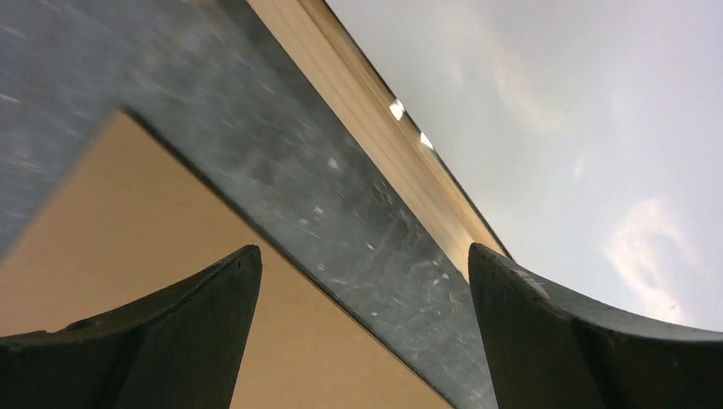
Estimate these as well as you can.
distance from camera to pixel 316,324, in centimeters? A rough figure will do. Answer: It's 22 centimetres away.
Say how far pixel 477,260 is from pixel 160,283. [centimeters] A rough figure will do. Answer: 18 centimetres or so.
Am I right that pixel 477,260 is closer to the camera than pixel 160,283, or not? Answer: Yes.
